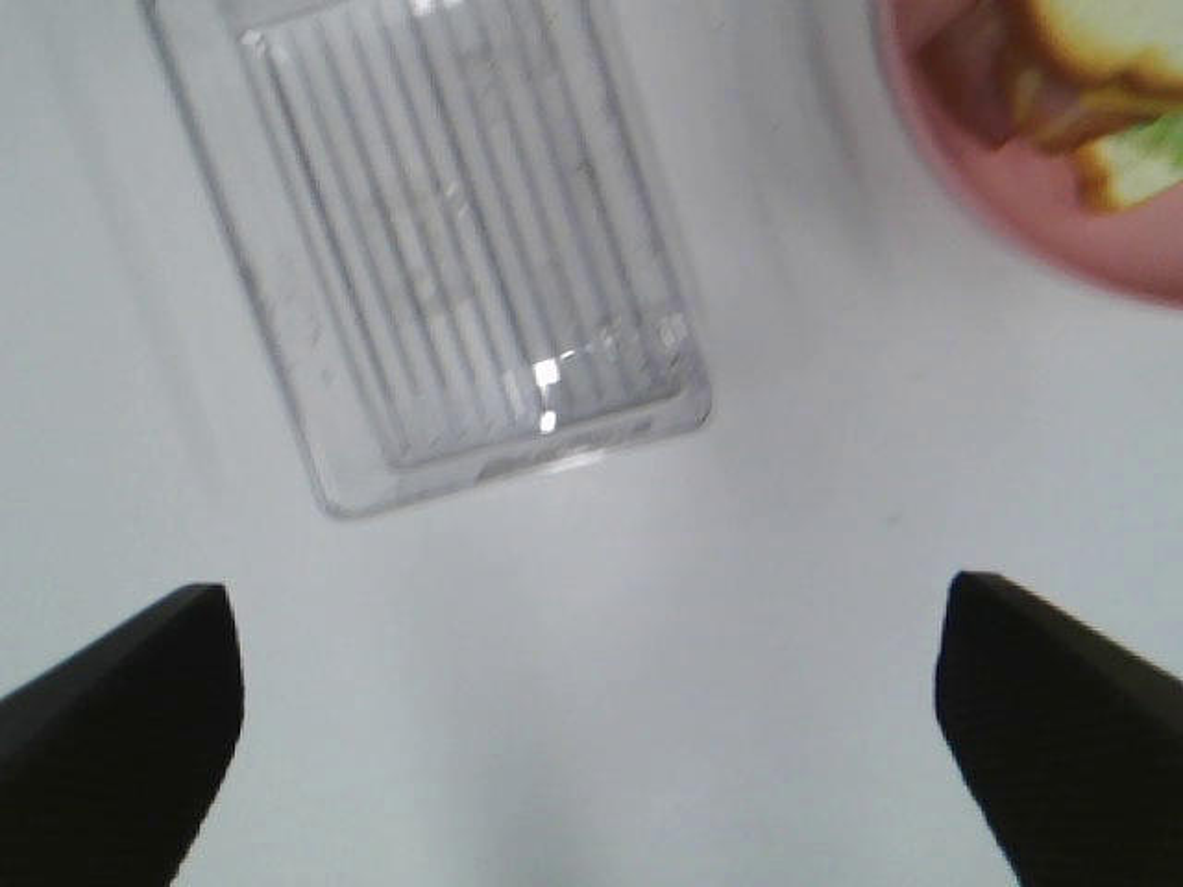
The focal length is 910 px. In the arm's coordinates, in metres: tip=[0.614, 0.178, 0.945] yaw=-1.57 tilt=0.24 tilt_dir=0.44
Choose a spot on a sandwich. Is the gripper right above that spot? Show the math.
Sandwich: at (1078, 78)
Spot straight below the gripper: (637, 407)
Gap right in the image: about 0.123 m
Gap up in the image: about 0.106 m
Image right, in the arm's axes = (cos(yaw), sin(yaw)) = (cos(-1.57), sin(-1.57)) = (0.001, -1.000)
Image up, in the arm's axes = (-sin(yaw), cos(yaw)) = (1.000, 0.001)
Move = gap right * image right + gap up * image up = 0.123 * (0.001, -1.000) + 0.106 * (1.000, 0.001) = (0.106, -0.123) m
Target = tip + move = (0.614, 0.178) + (0.106, -0.123) = (0.720, 0.055) m
Length of the move = sqrt(0.106^2 + (-0.123)^2) = 0.162 m
Lined up (within 0.02 m)? 0.162 >= 0.02, so no
